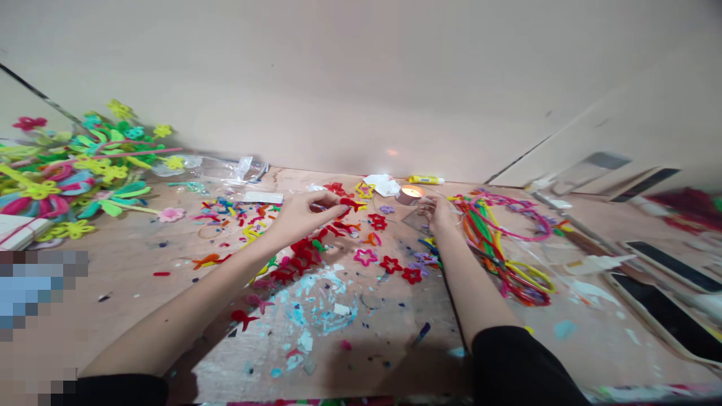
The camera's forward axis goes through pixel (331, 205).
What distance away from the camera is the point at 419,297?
0.302 meters

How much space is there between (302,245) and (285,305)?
12.5 cm

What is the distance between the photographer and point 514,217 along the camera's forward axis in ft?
1.719

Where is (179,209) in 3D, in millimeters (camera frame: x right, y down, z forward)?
(-320, 12, 378)

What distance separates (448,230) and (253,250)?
1.159 ft

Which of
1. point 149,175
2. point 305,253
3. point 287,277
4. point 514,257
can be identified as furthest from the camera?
point 149,175

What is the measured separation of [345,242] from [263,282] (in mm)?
171

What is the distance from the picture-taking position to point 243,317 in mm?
253

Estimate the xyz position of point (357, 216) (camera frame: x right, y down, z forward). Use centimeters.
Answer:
(6.2, 3.5, 43.7)

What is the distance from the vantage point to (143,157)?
0.447 metres

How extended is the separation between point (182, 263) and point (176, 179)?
29.4 cm

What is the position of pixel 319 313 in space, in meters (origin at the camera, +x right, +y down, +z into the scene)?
(-0.020, 0.213, 0.268)

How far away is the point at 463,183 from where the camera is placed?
24.61 inches

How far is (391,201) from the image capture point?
1.639 feet

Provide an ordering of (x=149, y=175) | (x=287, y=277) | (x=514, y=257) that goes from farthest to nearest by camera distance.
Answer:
1. (x=149, y=175)
2. (x=514, y=257)
3. (x=287, y=277)

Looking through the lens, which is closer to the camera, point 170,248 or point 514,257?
point 170,248

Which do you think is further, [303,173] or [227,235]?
[303,173]

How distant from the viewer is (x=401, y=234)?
0.407m

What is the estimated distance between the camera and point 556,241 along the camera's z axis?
450mm

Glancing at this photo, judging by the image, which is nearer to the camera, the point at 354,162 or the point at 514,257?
the point at 514,257

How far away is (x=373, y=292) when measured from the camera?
300mm

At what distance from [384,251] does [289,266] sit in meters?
0.190

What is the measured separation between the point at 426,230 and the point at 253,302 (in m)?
0.391
